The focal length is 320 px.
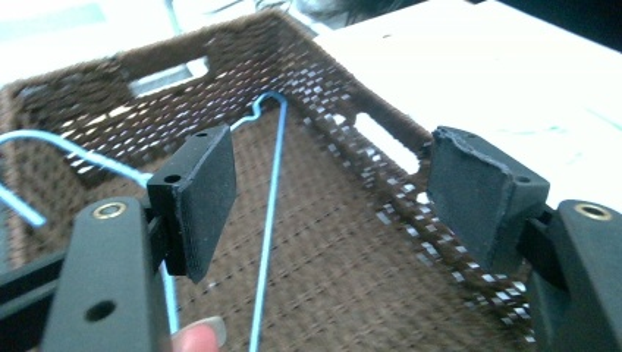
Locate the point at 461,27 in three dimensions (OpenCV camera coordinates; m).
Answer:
(0.275, -0.272, 0.577)

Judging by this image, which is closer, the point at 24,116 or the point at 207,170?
the point at 207,170

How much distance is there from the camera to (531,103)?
439 millimetres

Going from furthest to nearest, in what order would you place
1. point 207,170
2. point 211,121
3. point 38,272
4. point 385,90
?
point 385,90 → point 211,121 → point 207,170 → point 38,272

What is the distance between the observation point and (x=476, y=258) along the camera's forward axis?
90mm

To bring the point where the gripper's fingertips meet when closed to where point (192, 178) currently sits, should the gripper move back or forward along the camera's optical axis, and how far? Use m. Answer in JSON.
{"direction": "back", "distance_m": 0.028}

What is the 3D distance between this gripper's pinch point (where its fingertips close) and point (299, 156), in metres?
0.255

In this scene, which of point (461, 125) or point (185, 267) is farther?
point (461, 125)

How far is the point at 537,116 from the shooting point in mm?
421

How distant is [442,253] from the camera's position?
0.268 meters

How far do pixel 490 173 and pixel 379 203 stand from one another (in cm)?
23.8

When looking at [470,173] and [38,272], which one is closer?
[38,272]

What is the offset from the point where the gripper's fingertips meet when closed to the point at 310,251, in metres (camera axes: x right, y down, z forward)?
(-0.005, 0.073, 0.181)

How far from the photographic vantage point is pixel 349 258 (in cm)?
28.4

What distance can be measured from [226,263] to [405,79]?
14.19 inches

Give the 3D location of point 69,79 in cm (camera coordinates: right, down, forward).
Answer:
(-21.1, -8.4, 27.6)

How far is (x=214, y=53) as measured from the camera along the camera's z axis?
332 mm

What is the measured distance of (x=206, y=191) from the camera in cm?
8.7

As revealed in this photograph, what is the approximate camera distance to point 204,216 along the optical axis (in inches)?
3.40

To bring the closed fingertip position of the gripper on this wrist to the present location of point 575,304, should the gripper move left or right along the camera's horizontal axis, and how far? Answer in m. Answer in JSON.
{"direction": "right", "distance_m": 0.043}

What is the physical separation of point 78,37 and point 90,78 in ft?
4.576

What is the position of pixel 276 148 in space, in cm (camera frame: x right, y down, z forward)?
(-3.9, -3.1, 36.5)

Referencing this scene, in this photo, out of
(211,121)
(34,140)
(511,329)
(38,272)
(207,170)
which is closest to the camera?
(38,272)

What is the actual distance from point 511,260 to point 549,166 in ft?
1.184

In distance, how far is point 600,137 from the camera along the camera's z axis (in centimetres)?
39.8

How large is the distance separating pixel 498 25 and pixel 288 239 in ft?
1.891

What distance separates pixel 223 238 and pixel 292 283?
0.256 feet
